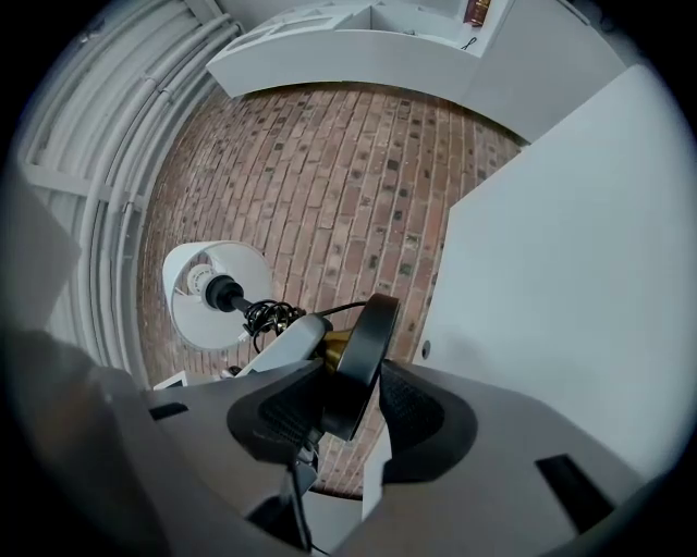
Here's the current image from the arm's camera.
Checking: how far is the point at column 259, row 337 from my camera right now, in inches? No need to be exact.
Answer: About 23 in
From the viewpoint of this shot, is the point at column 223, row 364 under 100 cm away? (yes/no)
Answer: Yes
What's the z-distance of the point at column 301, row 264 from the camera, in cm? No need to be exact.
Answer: About 55 cm
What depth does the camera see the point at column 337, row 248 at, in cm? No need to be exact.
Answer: About 54 cm
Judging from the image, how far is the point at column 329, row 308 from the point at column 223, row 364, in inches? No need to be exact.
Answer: About 23 in
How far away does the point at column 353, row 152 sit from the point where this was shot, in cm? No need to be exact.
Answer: About 53 cm
